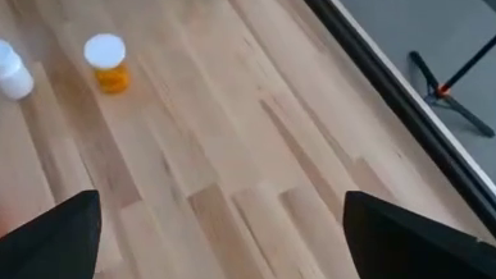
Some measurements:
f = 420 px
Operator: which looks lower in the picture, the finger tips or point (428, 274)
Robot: Point (428, 274) is lower in the picture.
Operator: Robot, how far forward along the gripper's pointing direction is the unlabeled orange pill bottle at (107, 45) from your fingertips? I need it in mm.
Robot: The axial distance from the jaws to the unlabeled orange pill bottle at (107, 45) is 378 mm.
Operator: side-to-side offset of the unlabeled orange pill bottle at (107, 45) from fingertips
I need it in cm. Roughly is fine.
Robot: Laterally, the unlabeled orange pill bottle at (107, 45) lies away from the gripper tips by 10 cm to the left.
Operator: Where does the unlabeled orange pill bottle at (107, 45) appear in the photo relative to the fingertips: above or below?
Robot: The unlabeled orange pill bottle at (107, 45) appears above the fingertips in the photo.
